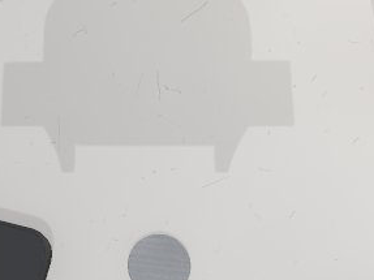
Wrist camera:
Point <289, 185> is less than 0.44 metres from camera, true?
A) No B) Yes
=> B)
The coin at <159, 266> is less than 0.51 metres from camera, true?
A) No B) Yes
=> B)
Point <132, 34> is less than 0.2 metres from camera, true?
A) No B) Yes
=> A)
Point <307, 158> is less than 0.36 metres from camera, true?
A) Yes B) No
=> A)
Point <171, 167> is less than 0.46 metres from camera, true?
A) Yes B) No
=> A)
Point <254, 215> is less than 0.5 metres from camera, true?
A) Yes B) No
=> A)
